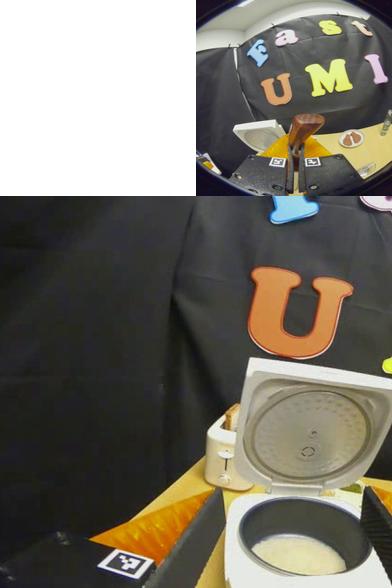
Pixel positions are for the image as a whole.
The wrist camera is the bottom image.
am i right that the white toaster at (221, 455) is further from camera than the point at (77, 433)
no
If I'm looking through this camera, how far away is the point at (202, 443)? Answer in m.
1.023 m
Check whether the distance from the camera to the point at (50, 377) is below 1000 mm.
yes
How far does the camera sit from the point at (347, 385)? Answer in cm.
35.0 cm
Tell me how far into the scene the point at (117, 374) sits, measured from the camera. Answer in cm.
80.0 cm
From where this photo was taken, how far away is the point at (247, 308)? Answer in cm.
85.1 cm
